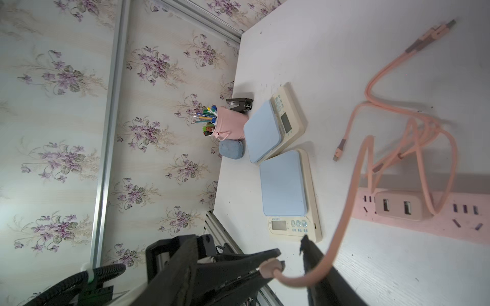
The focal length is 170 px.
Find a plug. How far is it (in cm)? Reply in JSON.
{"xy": [400, 204], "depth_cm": 19.9}
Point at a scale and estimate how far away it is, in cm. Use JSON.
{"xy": [286, 183], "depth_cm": 36.6}
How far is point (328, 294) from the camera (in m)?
0.064
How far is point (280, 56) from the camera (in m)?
0.477
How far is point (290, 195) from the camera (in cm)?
35.4
